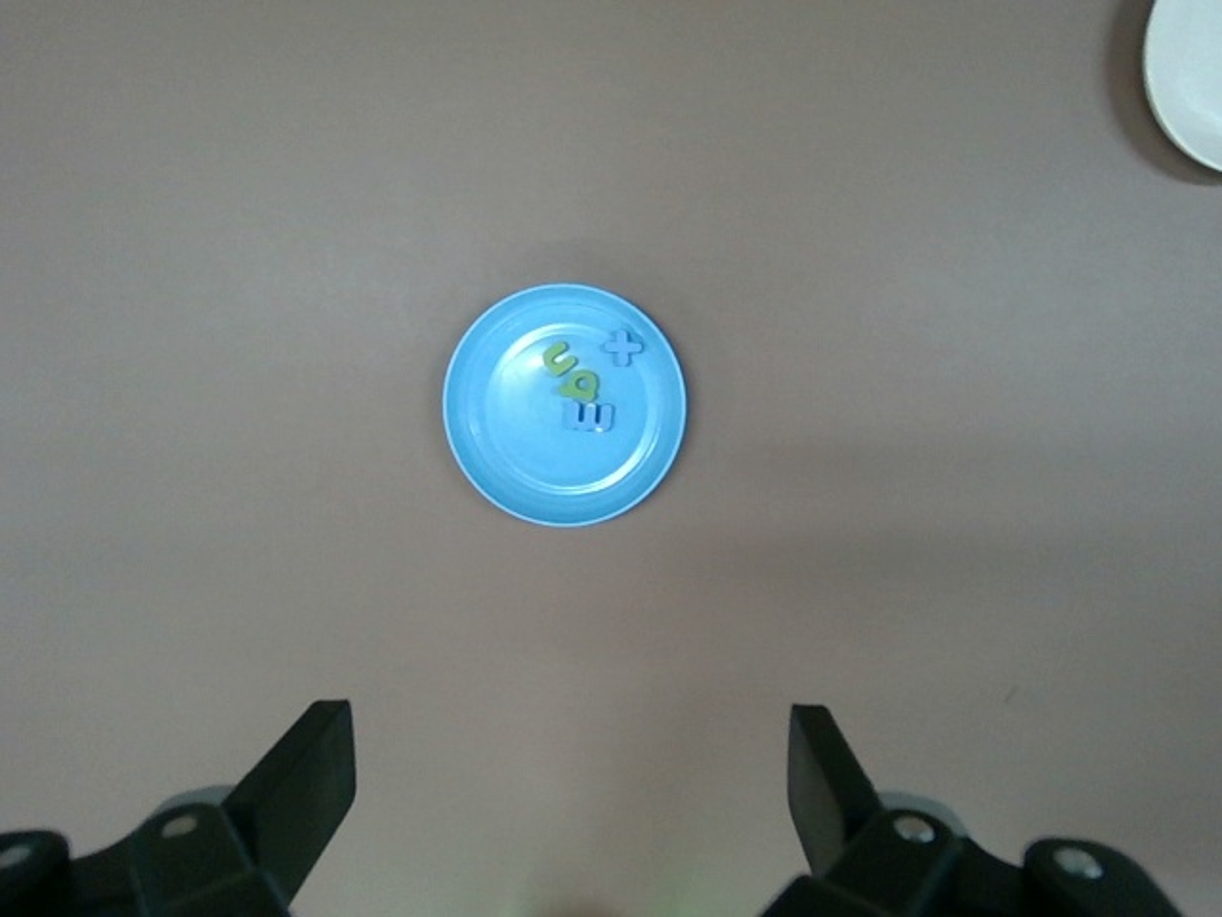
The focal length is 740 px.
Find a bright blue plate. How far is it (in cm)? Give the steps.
Location: (516, 430)
Endpoints: (442, 405), (686, 405)
Size in the image = 686 − 442 = 244 px
Physical size ≈ 20.2 cm
Depth = focal length × physical size ÷ size in the image = 740 × 20.2 ÷ 244 = 61.3 cm
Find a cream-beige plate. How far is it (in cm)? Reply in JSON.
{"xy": [1188, 86], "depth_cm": 57.1}
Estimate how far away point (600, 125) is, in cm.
60.0
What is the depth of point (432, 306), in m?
0.625
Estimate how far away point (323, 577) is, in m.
0.662
